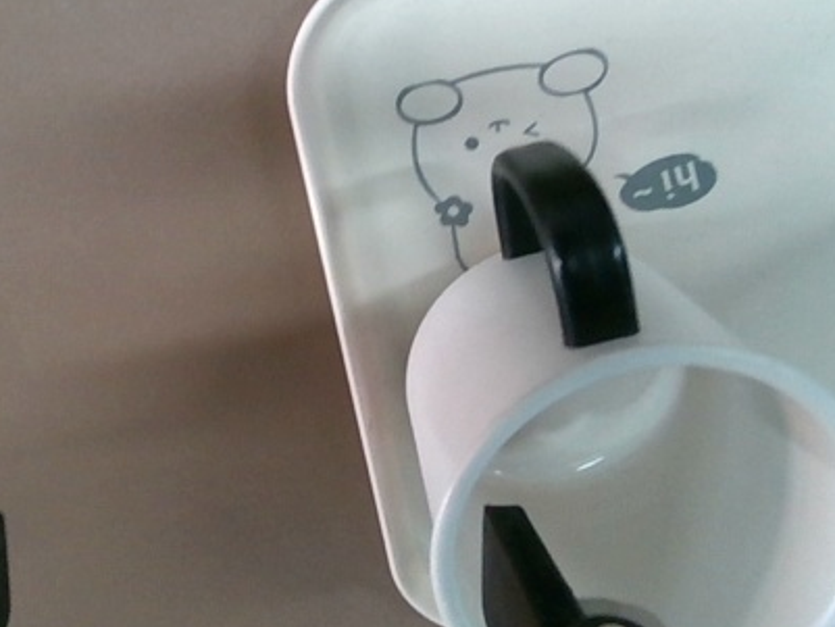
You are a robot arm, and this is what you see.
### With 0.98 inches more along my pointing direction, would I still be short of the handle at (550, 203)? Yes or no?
No

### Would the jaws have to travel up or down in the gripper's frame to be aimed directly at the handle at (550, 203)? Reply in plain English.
In the end effector's frame, pointing straight at the handle at (550, 203) requires the gripper to move up.

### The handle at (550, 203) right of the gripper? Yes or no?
Yes

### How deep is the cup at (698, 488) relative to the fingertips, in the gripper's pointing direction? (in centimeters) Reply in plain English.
Measured along the approach axis, the fingertips are short of the cup at (698, 488) by 6.2 centimeters.

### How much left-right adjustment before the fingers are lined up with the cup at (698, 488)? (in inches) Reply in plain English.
I need to move sideways to line up with the cup at (698, 488), and the move is 4.9 inches right.

